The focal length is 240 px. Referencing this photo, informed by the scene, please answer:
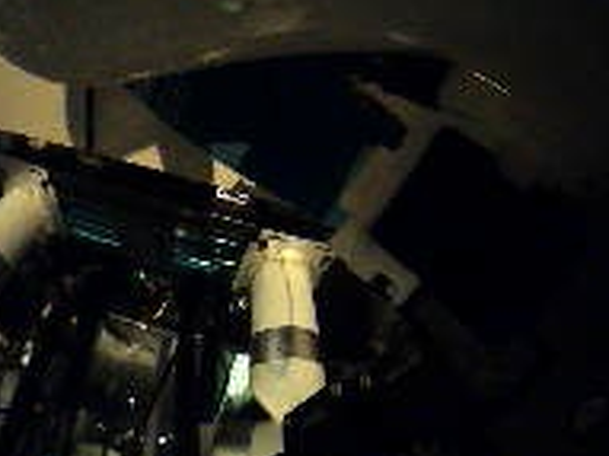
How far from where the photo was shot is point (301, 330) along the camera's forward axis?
0.294m

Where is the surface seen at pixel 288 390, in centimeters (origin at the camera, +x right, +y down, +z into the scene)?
(-1.4, 18.0, 23.6)

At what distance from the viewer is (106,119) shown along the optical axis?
17.5cm

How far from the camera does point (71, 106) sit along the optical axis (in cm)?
15.5

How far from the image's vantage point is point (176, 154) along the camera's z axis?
0.212 meters

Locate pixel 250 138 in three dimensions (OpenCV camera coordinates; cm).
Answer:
(-4.2, -7.1, 18.1)

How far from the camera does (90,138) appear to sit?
18.1 cm

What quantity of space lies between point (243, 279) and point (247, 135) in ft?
0.900

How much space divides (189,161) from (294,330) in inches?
9.13

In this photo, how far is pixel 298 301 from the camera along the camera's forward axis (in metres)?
0.330

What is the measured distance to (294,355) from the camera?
0.264 meters

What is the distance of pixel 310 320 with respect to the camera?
0.314 metres

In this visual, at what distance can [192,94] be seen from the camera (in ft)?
0.487

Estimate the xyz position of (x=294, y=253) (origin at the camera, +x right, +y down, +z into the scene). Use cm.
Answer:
(-1.4, 4.0, 37.5)
